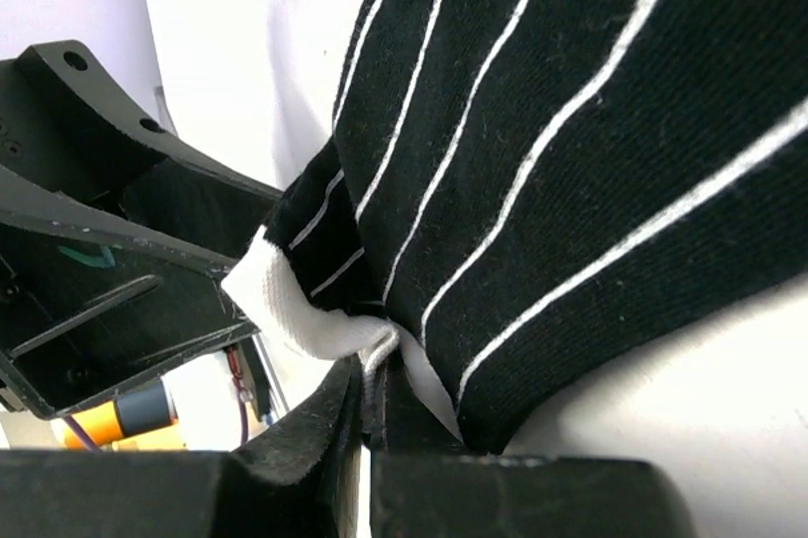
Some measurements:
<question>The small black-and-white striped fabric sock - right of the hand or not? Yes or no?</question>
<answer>Yes.</answer>
